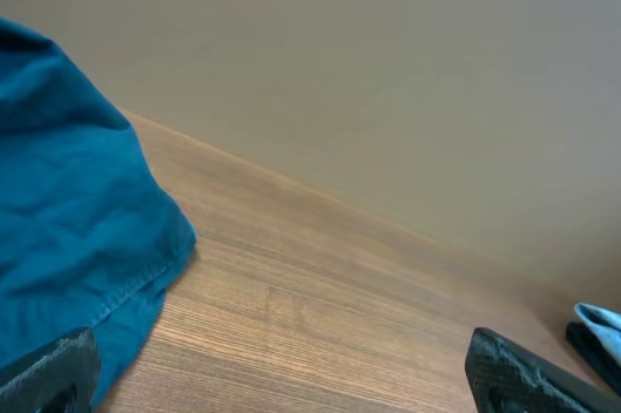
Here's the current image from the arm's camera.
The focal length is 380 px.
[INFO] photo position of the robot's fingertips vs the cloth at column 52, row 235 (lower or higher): lower
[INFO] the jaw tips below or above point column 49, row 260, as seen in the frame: below
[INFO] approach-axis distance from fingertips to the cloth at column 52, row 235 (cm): 15.4
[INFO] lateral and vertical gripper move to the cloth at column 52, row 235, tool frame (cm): left: 15.9 and down: 5.6
